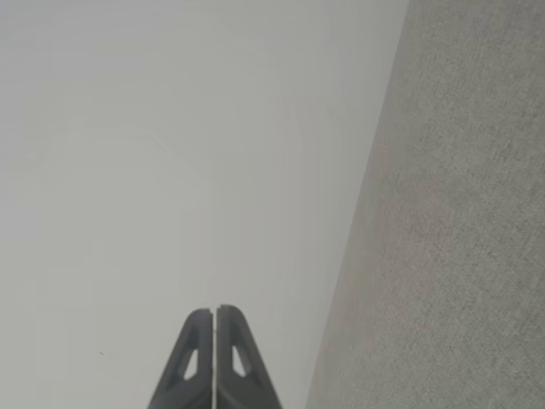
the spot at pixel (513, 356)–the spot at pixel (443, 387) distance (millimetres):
64
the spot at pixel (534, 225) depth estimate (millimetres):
194
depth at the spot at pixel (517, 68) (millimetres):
214
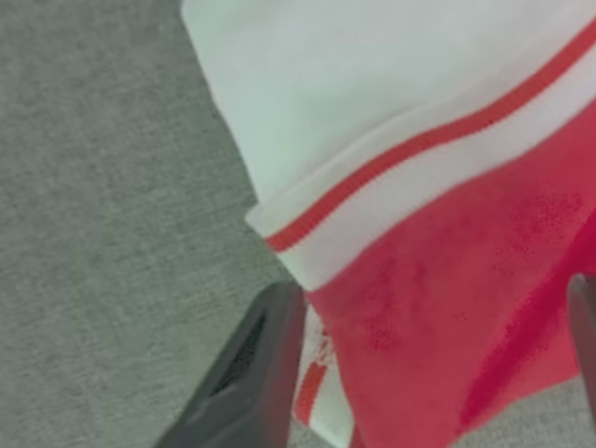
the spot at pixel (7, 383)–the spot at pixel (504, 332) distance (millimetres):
113
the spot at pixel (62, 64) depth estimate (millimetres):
141
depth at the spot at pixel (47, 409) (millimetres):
170
